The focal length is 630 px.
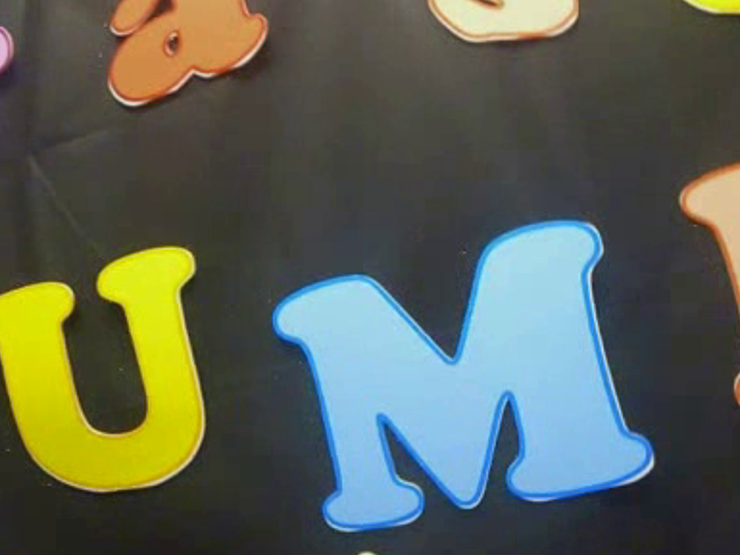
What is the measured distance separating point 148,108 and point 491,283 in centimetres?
49.7

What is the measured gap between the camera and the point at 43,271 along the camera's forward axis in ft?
2.41

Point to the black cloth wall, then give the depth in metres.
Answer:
(364, 127), 0.701 metres

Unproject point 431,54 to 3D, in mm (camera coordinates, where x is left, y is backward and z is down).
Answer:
(-70, -698, -302)

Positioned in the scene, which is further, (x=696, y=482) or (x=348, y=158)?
(x=348, y=158)

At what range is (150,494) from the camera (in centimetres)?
66.6

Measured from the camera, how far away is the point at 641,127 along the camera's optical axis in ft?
2.09

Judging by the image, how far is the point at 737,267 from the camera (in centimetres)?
59.0

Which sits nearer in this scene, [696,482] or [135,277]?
[696,482]

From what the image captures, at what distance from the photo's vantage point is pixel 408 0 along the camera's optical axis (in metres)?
0.71

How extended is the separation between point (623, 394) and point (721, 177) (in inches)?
11.55

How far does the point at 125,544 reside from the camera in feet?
2.16

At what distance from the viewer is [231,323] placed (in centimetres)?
68.9

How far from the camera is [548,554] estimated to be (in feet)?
1.94

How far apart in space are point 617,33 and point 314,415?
2.023ft

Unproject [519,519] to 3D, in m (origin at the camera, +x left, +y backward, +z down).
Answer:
(-0.158, -0.602, 0.289)

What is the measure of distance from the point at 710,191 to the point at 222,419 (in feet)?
2.00
